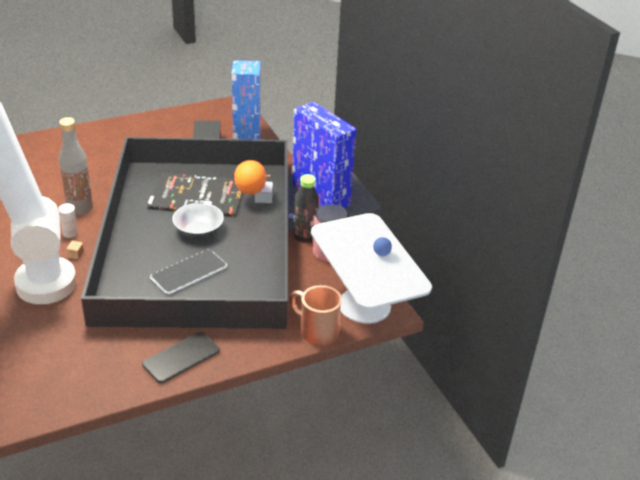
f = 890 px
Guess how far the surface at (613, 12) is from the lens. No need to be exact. Approx. 14 feet.
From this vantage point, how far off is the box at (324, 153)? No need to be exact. Approx. 7 feet.
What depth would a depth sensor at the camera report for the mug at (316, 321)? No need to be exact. Approx. 6 feet.
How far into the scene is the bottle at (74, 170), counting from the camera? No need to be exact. Approx. 7 feet.
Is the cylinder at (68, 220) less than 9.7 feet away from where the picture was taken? Yes.
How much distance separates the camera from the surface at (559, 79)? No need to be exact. Approx. 6 feet.
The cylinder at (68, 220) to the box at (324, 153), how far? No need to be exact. Approx. 2 feet.
